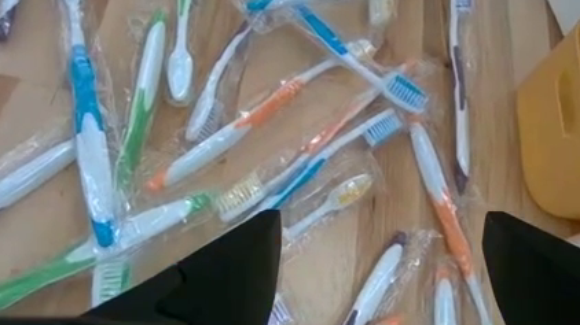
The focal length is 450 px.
Q1. which direction does the green toothbrush at (155, 220) have to move sideways to be centered in the pic?
A1. right

Q2. What direction should the gripper shift laterally to get closer to the blue-and-white toothbrush at (91, 146)?
A2. left

Q3. Measured from the green toothbrush at (155, 220), is the blue-and-white toothbrush at (91, 146) up or down in the camera frame?
A3. up

